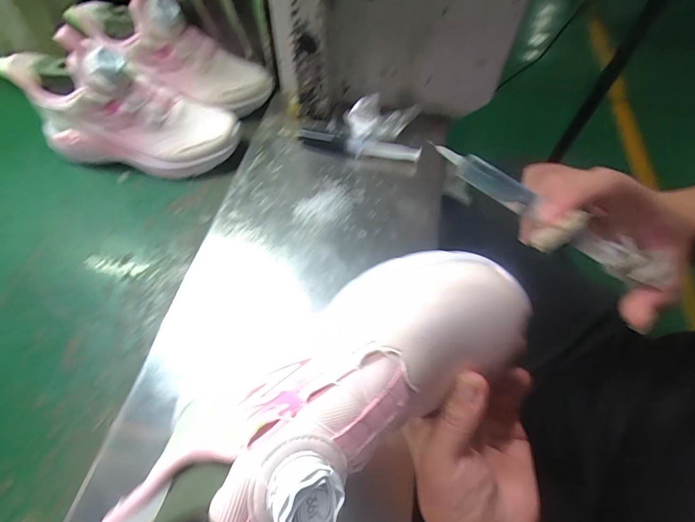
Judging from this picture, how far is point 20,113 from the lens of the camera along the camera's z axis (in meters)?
0.472

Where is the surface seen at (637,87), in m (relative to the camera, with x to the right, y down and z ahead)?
(0.691, -0.413, 0.881)

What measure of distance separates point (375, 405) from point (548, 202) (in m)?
0.161

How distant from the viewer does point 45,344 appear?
1.136ft

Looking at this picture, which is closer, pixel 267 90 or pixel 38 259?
pixel 38 259

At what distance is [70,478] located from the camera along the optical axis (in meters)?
0.292

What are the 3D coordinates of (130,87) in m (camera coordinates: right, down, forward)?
(-0.231, -0.185, 0.394)

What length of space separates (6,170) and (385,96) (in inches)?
18.45

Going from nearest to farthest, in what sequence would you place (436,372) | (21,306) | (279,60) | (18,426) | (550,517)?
(436,372), (550,517), (18,426), (21,306), (279,60)

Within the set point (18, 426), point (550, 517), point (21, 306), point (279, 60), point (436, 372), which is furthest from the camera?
point (279, 60)

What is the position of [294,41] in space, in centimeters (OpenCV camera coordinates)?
(-5.5, -22.8, 38.4)

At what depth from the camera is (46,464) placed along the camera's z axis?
11.75 inches

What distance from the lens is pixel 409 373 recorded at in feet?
0.598

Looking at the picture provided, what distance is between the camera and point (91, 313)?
1.182ft

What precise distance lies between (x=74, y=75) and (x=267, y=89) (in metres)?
0.204

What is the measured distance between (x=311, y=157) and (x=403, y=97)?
0.150 m

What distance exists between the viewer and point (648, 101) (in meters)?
0.928

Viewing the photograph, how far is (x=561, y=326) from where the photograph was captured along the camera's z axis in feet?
1.351

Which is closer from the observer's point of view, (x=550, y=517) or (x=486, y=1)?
(x=550, y=517)

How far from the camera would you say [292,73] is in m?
0.427

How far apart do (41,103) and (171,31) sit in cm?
16.3

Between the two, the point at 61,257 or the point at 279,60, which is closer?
the point at 61,257

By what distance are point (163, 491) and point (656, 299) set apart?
28.7 cm
